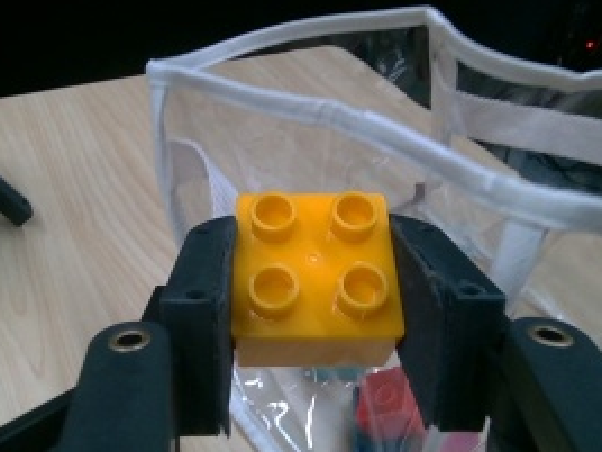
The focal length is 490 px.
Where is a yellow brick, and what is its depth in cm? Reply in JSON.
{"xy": [317, 277], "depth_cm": 9.5}
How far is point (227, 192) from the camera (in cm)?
23.6
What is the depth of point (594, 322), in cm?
36.9
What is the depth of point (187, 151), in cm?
24.4
